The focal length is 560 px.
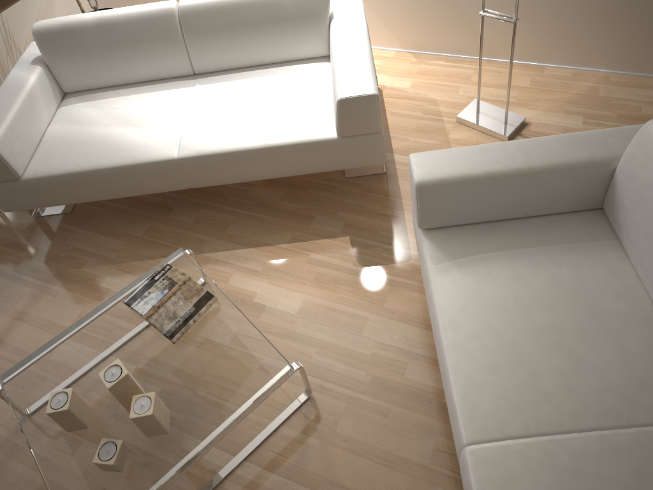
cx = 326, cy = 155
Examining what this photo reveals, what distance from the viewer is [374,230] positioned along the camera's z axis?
7.94 ft

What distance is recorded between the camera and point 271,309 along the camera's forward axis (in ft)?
7.23

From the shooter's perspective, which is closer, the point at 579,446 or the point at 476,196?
the point at 579,446

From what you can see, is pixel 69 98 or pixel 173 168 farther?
pixel 69 98

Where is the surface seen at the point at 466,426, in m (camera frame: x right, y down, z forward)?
(0.36, 0.69, 1.42)

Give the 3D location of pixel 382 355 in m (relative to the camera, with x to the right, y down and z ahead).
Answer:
(0.20, 0.72, 2.00)

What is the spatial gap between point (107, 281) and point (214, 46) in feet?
3.88

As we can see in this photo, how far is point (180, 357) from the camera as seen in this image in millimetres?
1828

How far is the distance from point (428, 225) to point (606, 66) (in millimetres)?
1728

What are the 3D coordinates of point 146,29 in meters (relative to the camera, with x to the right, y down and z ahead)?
(-0.86, -0.60, 2.68)

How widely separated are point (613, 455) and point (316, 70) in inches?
75.2

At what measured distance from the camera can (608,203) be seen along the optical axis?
179 centimetres

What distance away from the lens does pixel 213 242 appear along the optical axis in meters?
2.50

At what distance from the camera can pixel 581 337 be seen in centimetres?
153

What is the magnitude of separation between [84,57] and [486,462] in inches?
95.7

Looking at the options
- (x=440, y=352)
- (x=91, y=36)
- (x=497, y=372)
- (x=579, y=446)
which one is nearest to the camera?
(x=579, y=446)

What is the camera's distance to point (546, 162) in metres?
1.78

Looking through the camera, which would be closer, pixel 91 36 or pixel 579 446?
pixel 579 446

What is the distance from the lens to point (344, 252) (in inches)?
92.9

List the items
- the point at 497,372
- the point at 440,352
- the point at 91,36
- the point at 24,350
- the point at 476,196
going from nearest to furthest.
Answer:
1. the point at 497,372
2. the point at 440,352
3. the point at 476,196
4. the point at 24,350
5. the point at 91,36

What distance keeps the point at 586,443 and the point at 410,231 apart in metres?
1.14

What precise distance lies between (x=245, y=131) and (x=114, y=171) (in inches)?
23.1

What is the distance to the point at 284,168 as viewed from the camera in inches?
95.5
